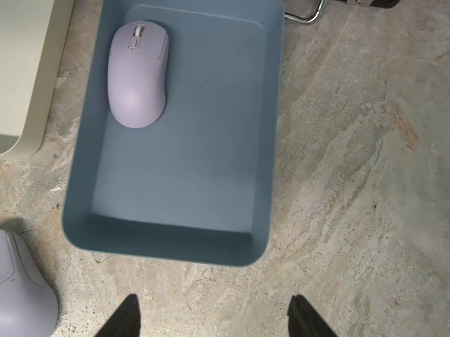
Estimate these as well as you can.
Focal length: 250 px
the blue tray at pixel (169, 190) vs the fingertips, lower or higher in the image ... higher
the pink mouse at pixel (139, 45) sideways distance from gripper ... 74 mm left
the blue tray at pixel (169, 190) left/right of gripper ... left
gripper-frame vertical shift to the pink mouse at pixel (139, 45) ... 78 mm up
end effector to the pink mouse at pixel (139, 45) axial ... 217 mm
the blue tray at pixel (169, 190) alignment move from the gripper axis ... 46 mm left and 52 mm down
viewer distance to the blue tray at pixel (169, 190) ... 271 mm
